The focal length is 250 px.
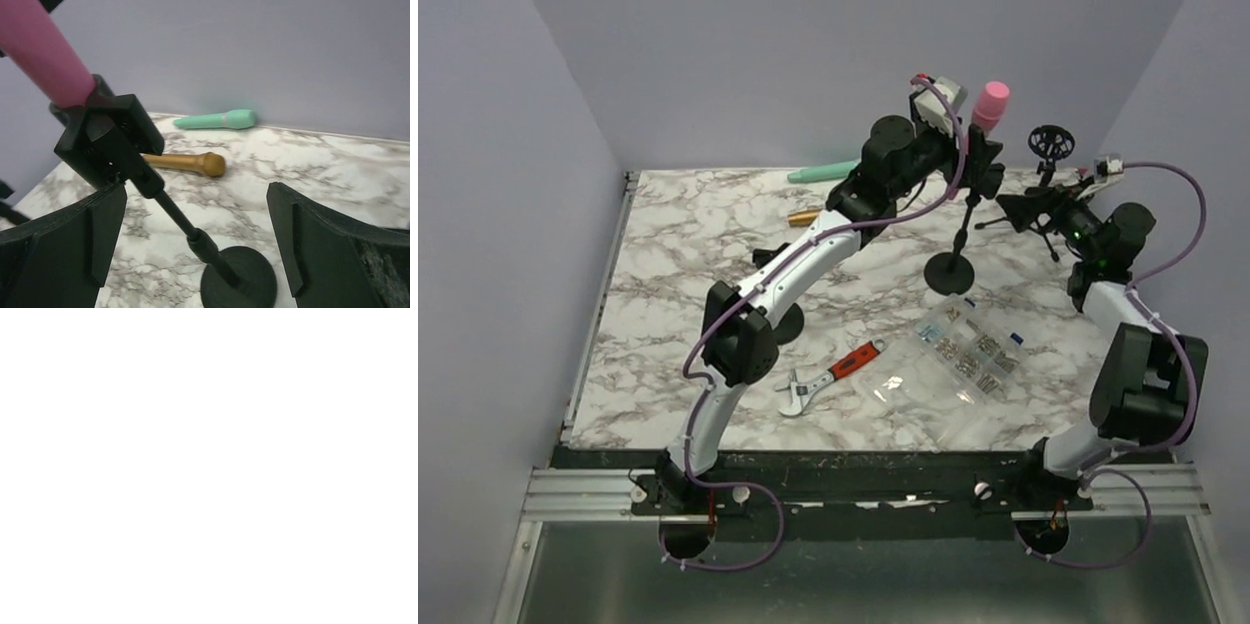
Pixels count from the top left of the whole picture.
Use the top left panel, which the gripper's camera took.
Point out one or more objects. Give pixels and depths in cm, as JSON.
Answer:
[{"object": "pole", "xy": [186, 224], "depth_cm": 23.9}]

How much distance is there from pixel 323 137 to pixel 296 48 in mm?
176

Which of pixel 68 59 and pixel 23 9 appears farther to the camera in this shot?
pixel 68 59

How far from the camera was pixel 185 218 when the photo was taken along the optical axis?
240 mm

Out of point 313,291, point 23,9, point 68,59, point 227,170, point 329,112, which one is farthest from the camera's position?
point 227,170

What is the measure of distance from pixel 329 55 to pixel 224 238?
1.095ft

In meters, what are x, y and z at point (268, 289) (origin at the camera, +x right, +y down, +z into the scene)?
(0.081, 0.176, 0.327)

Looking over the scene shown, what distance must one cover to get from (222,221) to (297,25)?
0.34m

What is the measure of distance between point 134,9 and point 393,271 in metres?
0.63

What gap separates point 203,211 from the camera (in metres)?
0.47

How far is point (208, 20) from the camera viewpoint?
461mm

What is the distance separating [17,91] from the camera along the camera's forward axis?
76.3 centimetres

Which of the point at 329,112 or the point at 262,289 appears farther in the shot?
the point at 329,112

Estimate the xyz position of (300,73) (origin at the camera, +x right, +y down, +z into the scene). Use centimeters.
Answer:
(16.3, -14.2, 43.6)

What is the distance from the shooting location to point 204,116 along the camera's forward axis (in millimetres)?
630

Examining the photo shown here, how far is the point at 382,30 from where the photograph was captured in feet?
1.07

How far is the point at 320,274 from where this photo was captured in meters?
0.08

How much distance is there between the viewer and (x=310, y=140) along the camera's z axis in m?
0.49
